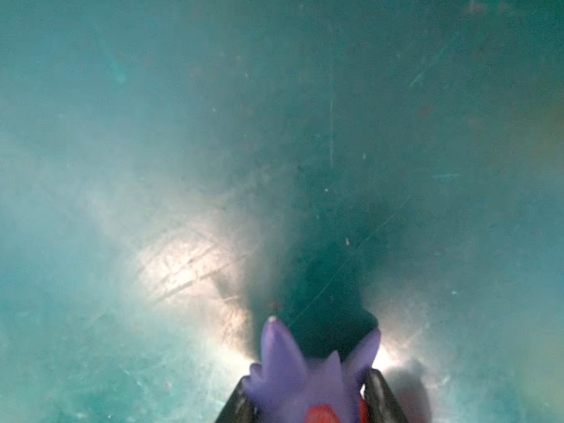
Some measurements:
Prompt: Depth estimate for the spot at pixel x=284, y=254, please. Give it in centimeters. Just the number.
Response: 9.4

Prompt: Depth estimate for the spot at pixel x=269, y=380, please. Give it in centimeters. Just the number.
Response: 8.4

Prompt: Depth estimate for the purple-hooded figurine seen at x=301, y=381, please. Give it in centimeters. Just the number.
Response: 8.3

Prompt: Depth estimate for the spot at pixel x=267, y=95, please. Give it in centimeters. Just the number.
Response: 8.6

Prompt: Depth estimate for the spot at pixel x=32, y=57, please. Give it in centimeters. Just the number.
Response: 9.3

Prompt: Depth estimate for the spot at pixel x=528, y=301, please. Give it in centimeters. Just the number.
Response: 8.6

